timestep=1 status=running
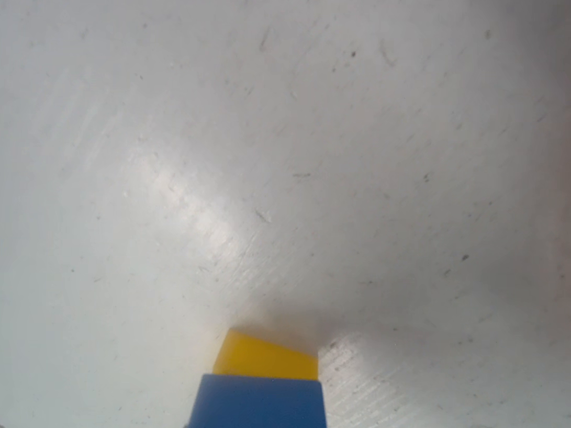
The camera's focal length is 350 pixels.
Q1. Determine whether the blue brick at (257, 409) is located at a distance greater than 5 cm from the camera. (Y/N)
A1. Y.

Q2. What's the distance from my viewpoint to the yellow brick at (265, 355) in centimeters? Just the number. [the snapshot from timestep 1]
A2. 10.8

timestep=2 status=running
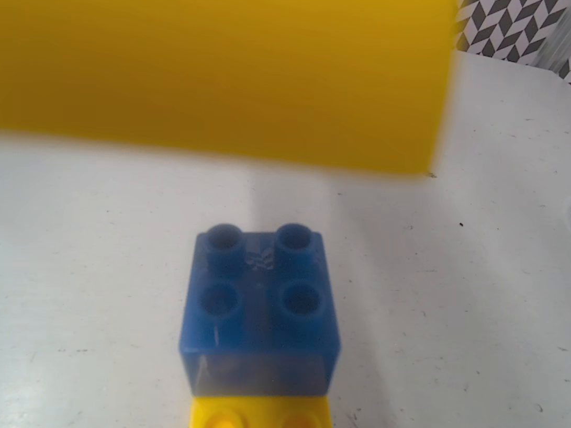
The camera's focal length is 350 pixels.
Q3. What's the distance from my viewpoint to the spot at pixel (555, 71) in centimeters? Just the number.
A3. 64.2

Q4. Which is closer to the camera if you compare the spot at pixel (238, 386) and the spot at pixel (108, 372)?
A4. spot at pixel (238, 386)

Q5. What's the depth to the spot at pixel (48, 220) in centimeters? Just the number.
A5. 15.4

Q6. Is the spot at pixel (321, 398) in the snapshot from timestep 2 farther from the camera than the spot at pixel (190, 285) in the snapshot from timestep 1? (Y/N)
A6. N.

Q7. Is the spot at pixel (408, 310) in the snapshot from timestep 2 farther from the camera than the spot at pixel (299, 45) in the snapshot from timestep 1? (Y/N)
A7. Y.

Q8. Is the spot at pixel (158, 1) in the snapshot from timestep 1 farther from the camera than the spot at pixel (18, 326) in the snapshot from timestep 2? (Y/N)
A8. N.

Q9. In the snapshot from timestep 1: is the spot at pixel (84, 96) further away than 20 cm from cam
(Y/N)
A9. N.

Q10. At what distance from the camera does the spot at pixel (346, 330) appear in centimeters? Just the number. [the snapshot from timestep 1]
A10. 10.9

